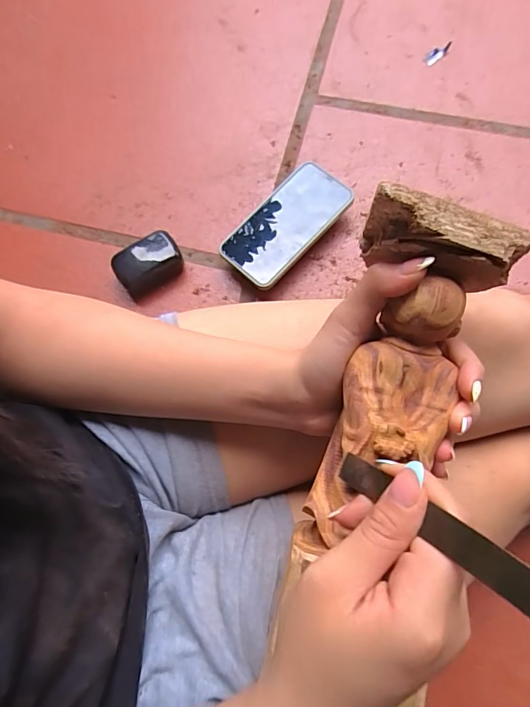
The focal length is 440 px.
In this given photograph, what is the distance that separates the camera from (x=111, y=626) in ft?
0.867

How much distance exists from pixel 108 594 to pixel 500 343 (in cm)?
31.0

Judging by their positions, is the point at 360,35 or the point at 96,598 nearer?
the point at 96,598

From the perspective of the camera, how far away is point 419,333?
237 millimetres

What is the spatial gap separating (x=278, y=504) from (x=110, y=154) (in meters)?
0.508

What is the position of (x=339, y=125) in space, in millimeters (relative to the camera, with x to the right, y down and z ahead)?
(98, -290, 590)

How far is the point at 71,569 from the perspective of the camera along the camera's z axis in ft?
0.879

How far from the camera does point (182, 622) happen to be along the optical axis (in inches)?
11.08

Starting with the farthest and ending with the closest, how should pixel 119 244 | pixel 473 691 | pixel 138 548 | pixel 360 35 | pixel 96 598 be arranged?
pixel 360 35
pixel 119 244
pixel 473 691
pixel 138 548
pixel 96 598

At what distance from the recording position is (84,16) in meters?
0.707

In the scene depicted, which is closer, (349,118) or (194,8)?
(349,118)

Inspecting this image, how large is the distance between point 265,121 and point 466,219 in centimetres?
46.2

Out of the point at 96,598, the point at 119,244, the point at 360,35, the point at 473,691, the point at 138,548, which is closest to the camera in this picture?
the point at 96,598

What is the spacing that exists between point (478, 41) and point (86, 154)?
1.795 feet

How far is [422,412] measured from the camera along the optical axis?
0.787ft

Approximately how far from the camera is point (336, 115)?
60.2 cm

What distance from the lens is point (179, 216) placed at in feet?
1.841

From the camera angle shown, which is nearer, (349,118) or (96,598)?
(96,598)

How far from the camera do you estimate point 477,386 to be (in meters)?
0.234

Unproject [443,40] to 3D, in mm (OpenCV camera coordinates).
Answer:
(242, -417, 620)

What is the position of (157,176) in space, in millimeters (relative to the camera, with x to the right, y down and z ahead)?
(-135, -220, 583)

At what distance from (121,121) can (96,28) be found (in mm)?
185

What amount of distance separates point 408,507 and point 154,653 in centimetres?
21.2
